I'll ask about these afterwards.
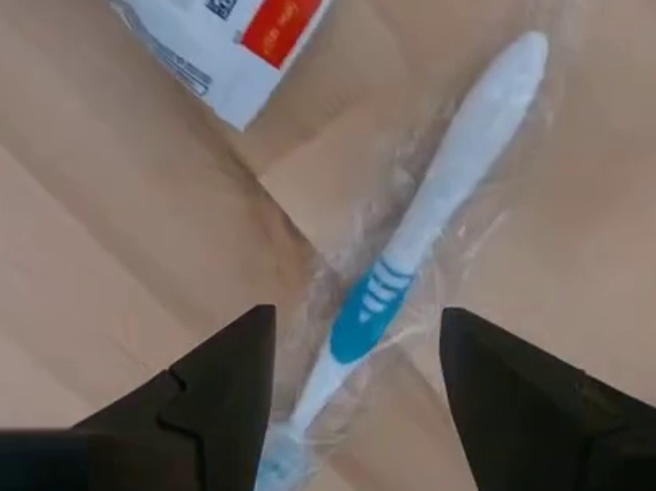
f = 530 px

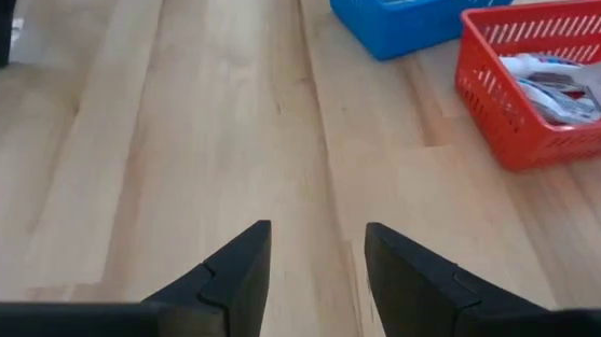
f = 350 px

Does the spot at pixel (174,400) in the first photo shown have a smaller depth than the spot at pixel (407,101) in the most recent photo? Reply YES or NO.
YES

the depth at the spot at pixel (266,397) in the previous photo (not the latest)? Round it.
9 centimeters

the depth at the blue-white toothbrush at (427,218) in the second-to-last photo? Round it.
13 centimeters

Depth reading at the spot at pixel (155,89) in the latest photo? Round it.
28 centimeters

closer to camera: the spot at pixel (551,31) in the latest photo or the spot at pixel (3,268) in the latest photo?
the spot at pixel (3,268) in the latest photo

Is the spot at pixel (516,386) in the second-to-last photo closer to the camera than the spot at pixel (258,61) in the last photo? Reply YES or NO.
YES

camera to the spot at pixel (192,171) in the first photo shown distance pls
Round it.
13 centimeters

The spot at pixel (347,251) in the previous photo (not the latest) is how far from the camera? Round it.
14 centimeters

